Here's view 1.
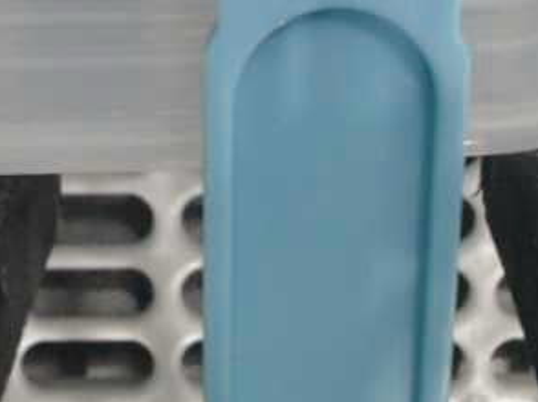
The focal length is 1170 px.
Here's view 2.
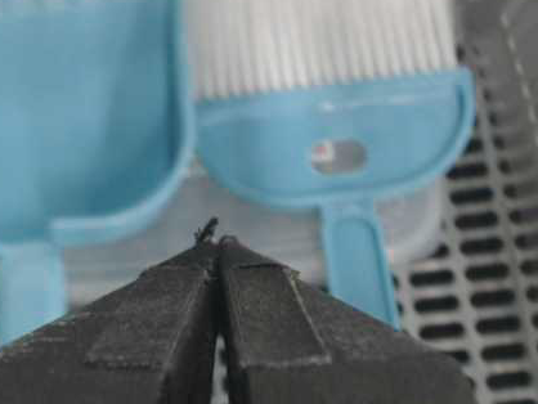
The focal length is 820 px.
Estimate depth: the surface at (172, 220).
Seen from the camera, the surface at (172, 220) lies at a depth of 35.3 cm.
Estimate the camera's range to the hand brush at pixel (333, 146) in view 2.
The hand brush at pixel (333, 146) in view 2 has a depth from the camera of 36.4 cm.
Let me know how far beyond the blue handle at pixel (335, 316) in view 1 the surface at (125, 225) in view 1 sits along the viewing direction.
Seen from the camera, the surface at (125, 225) in view 1 lies further off than the blue handle at pixel (335, 316) in view 1 by about 9.4 cm.
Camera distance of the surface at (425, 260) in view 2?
The distance between the lens and the surface at (425, 260) in view 2 is 42.7 cm.
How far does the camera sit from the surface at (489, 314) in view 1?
The camera sees the surface at (489, 314) in view 1 at a depth of 21.4 cm.
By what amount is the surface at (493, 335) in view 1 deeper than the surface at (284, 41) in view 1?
The surface at (493, 335) in view 1 is more remote from the camera than the surface at (284, 41) in view 1 by 10.8 cm.
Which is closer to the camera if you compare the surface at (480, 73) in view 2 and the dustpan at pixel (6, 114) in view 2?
Of the dustpan at pixel (6, 114) in view 2 and the surface at (480, 73) in view 2, the one nearer the lens is the dustpan at pixel (6, 114) in view 2.
